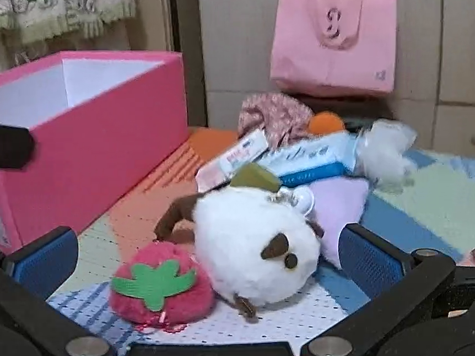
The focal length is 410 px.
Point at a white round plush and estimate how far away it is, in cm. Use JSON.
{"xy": [253, 251], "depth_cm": 23.7}
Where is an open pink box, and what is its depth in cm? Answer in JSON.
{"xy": [82, 135], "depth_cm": 33.5}
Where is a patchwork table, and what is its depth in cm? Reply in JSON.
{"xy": [435, 195], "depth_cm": 36.2}
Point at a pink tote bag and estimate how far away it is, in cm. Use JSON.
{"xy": [333, 41], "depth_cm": 97.8}
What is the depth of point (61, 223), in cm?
32.2
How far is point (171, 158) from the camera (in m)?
0.480
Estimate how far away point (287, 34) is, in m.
1.026
